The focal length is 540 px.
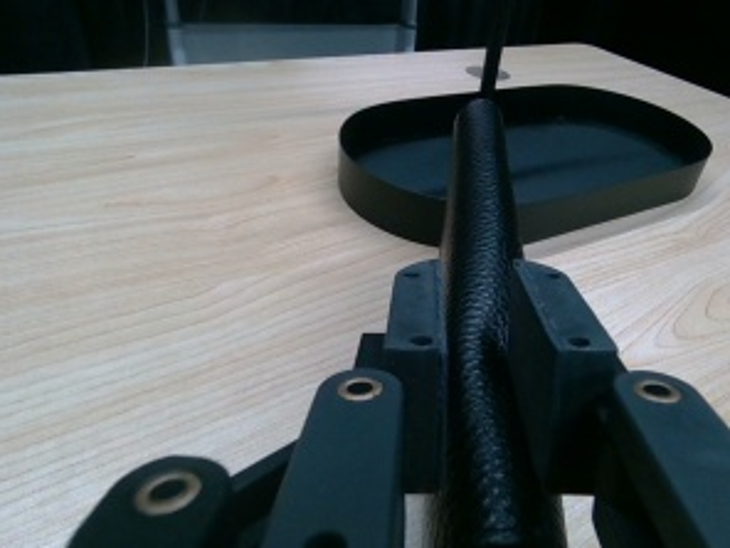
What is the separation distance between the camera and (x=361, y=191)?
0.310 meters

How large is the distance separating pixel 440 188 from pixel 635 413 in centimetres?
30.7

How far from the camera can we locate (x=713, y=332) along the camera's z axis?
25.2cm

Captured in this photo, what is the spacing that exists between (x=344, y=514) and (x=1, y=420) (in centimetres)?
19.4

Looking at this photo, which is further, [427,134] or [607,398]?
[427,134]

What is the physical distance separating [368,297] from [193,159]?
175 mm

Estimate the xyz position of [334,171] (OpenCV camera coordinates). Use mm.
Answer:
(-20, -69, 366)

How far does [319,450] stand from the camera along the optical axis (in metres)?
0.060

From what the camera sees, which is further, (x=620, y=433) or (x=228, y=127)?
(x=228, y=127)

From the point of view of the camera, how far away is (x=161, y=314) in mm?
245

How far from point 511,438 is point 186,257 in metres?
0.226

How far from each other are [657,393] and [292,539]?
50 millimetres

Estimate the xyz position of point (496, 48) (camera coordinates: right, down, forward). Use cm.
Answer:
(9.8, -16.7, 38.7)

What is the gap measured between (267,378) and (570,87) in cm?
38.2

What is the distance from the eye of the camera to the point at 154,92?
0.456 metres

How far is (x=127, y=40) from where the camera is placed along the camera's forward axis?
5.385 feet

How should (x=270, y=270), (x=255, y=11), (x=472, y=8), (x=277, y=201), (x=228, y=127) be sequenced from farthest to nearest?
(x=255, y=11) → (x=472, y=8) → (x=228, y=127) → (x=277, y=201) → (x=270, y=270)

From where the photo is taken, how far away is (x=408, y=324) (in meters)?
0.084

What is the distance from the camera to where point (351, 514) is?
5.1 centimetres

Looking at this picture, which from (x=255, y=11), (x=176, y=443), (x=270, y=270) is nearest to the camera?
(x=176, y=443)

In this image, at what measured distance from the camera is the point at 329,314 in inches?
9.85

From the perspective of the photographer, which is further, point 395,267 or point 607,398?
point 395,267

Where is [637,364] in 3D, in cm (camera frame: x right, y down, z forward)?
(12.5, 4.1, 23.2)
